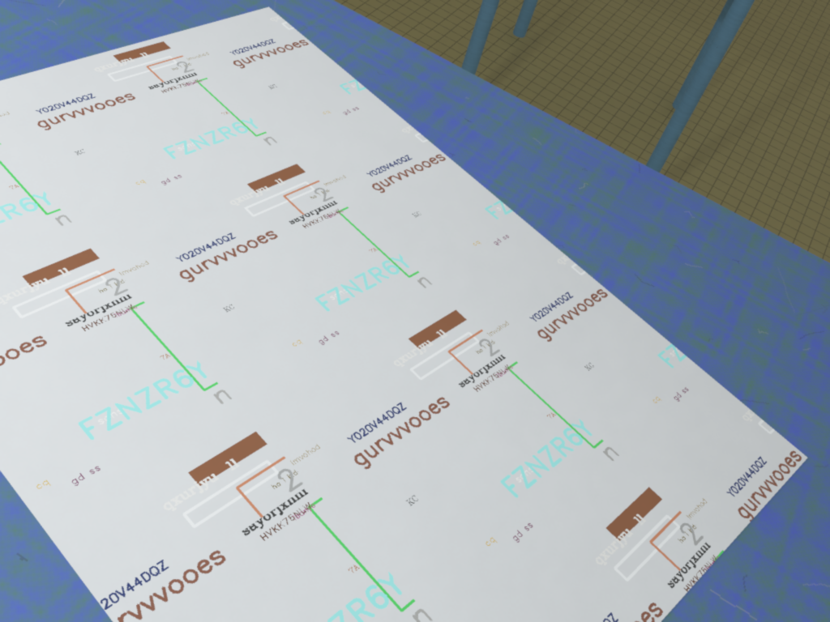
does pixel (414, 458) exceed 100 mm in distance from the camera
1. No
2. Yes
2.

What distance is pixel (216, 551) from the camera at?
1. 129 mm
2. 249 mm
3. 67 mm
2.

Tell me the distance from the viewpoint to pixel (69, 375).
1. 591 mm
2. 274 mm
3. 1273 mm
2.

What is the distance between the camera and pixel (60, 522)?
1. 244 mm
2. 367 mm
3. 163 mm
1.

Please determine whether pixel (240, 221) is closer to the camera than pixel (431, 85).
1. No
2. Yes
2.

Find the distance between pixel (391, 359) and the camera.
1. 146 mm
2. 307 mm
2.

